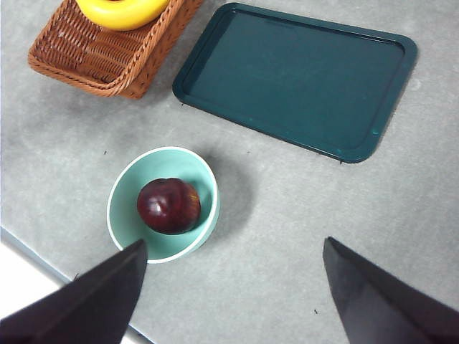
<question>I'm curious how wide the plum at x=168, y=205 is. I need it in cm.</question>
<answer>6.4 cm.</answer>
